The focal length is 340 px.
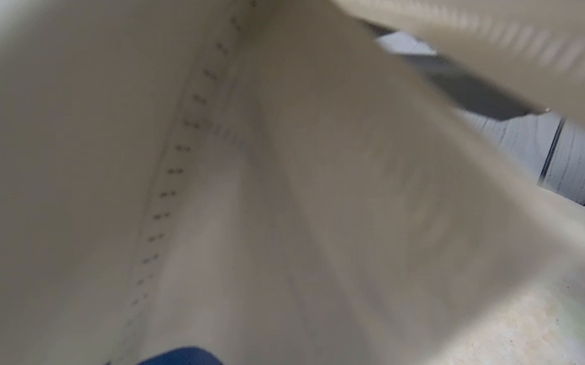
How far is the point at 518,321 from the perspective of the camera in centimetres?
37.7

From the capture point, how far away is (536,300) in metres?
0.407

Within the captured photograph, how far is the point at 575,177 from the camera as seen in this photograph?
62.5cm

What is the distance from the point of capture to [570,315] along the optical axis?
40.4cm

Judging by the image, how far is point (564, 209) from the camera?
1.870ft

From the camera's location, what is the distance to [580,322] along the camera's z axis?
39.9 centimetres

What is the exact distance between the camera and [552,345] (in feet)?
1.197

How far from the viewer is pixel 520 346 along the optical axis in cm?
35.3

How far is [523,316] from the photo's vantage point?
0.384 metres
